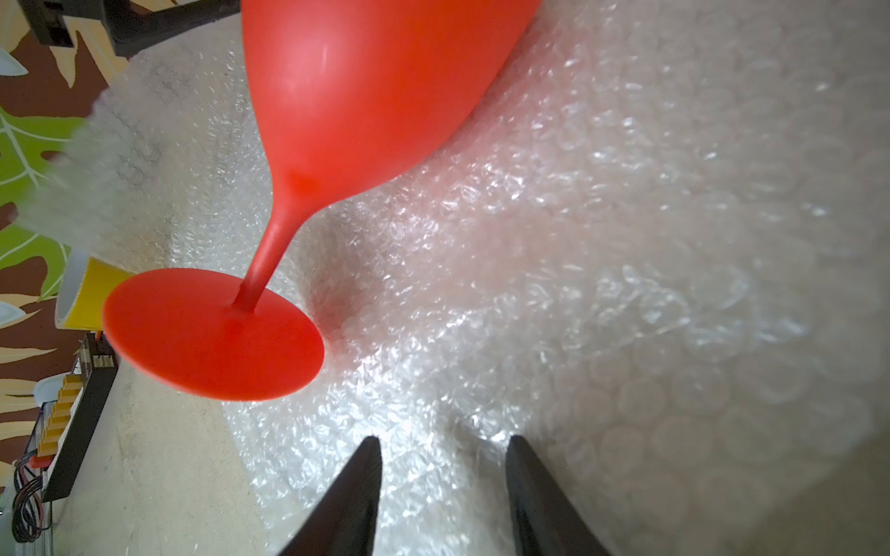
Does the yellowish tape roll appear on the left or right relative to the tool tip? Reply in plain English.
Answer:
Left.
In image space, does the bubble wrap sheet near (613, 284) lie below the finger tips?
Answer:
No.
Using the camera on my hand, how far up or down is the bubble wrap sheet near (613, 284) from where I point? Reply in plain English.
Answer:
Moving 46 mm up aligns it.
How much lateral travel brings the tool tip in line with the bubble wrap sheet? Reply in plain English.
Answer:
49 mm to the right or so.
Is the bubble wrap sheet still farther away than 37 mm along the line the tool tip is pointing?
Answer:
No.
